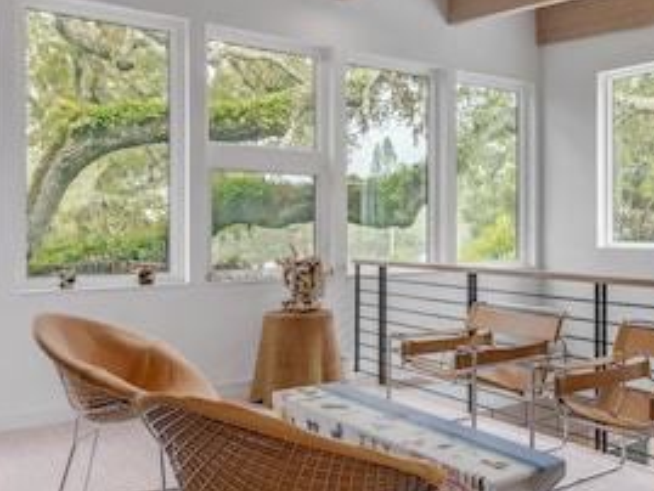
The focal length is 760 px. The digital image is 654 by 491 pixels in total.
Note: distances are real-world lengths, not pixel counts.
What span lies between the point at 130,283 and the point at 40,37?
4.80ft

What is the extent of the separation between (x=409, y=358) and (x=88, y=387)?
1.73 meters

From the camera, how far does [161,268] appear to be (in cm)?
507

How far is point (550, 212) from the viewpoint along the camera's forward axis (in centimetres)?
639

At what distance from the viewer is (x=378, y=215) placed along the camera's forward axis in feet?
18.9

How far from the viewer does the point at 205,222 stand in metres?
5.05

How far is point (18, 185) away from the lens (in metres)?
4.54

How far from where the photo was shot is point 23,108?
15.0ft

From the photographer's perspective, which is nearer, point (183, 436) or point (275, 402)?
point (183, 436)

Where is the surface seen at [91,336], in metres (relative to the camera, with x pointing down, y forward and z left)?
(0.36, 3.35, 0.90)

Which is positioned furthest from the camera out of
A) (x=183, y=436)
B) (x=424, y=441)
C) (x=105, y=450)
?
(x=105, y=450)

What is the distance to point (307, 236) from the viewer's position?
552 cm

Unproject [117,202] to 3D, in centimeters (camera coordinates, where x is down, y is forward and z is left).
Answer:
(-26, 493, 119)

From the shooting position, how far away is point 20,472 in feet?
12.4

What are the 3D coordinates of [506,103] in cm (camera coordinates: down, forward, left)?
(-123, 640, -155)

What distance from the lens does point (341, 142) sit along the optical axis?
551cm

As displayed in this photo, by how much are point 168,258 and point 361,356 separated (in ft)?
5.05

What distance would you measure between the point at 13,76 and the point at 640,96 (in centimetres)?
425

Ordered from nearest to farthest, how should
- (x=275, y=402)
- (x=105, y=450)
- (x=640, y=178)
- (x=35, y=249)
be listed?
(x=275, y=402)
(x=105, y=450)
(x=35, y=249)
(x=640, y=178)

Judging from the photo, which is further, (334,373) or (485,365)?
(334,373)

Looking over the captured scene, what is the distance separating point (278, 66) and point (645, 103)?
280 centimetres

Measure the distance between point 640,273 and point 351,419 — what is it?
3.56 metres
